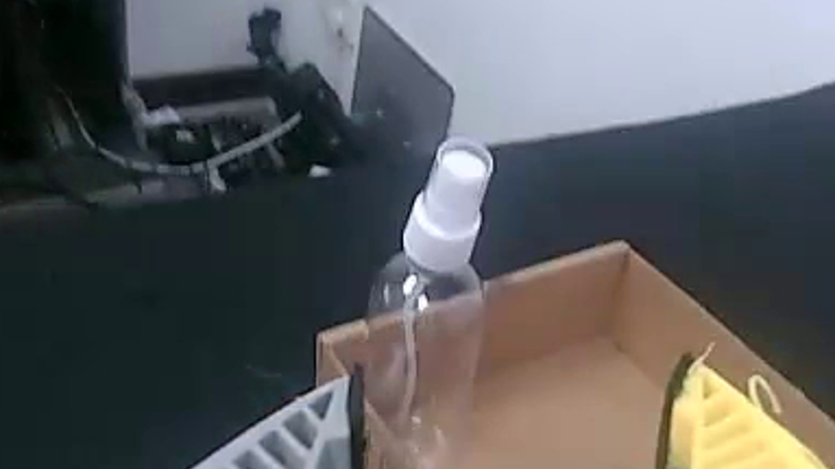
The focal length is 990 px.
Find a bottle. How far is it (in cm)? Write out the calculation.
Location: (426, 297)
Endpoints: (368, 310), (482, 316)
Apparent size = √((482 − 368)² + (316 − 310)²) = 114 px
Physical size ≈ 4.1 cm
Depth = focal length × physical size / apparent size = 990 × 4.1 / 114 = 35.6 cm
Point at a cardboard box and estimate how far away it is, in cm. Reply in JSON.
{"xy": [589, 330], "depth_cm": 46.3}
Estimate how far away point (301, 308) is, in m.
0.465
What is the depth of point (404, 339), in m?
0.358
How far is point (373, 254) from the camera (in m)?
0.507
